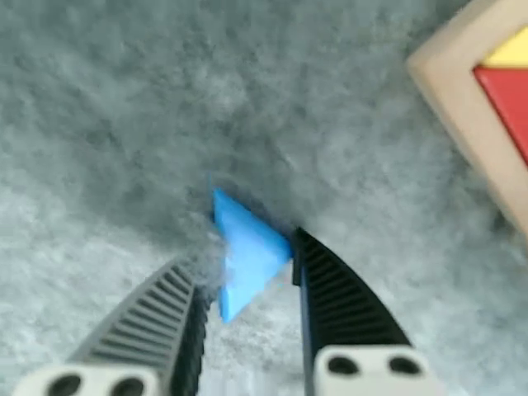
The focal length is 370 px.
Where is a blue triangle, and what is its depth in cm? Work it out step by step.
Position in the image: (247, 247)
Edges: (224, 255), (290, 251)
Apparent size = √((290 - 224)² + (255 - 251)²) = 66 px
Actual size ≈ 1.9 cm
Distance = focal length × actual size / apparent size = 370 × 1.9 / 66 = 10.7 cm
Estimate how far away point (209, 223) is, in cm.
10.7
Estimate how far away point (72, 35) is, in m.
0.081
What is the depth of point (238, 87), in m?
0.091
